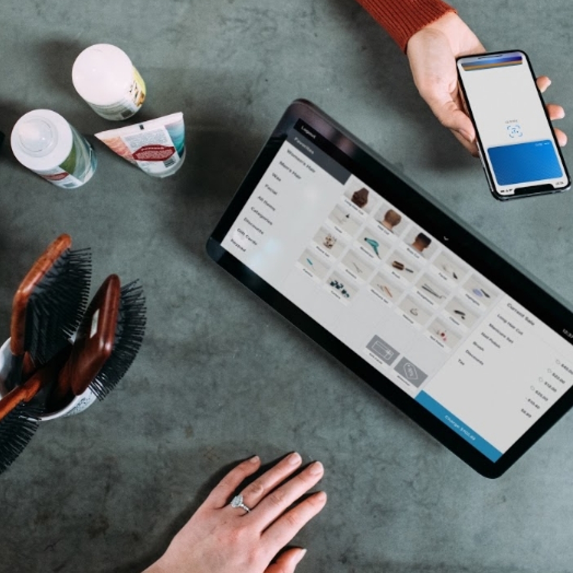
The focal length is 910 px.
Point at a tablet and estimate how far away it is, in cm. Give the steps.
Position in the image: (407, 294)
Edge pixels: (250, 172), (561, 416)
Span in the image = √((561 - 250)² + (416 - 172)²) = 395 px
True span ≈ 35.4 cm
Distance from the camera = focal length × true span / span in the image = 910 × 35.4 / 395 = 81.6 cm
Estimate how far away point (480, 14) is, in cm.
93.6
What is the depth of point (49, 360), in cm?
81.5
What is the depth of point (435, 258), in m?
0.793
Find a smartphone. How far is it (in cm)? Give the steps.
Position in the image: (511, 125)
Edge pixels: (483, 54), (537, 193)
Span in the image = √((537 - 483)² + (193 - 54)²) = 149 px
True span ≈ 14.0 cm
Distance from the camera = focal length × true span / span in the image = 910 × 14.0 / 149 = 85.5 cm
